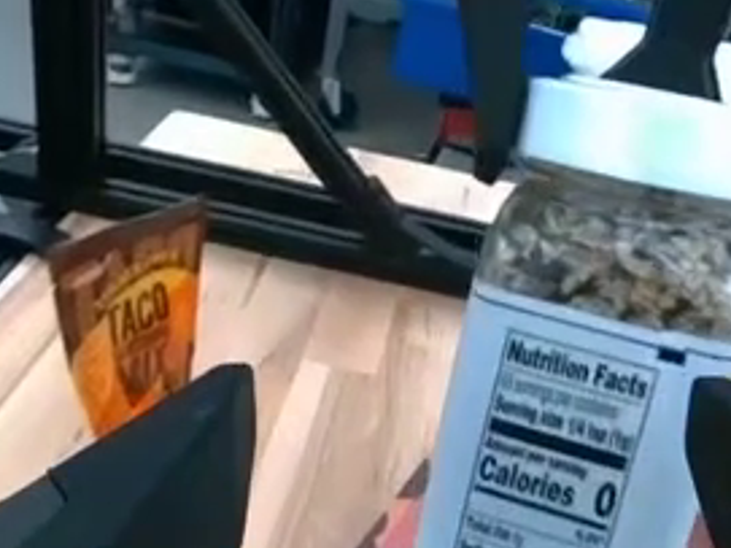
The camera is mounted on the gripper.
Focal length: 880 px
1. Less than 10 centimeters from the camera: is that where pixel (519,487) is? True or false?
false
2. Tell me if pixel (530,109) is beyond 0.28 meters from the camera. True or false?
false
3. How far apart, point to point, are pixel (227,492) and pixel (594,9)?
213.7 centimeters
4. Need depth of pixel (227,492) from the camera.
9.2 centimeters
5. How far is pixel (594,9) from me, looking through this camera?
204.8 centimeters
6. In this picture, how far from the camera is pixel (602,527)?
13.2 centimeters
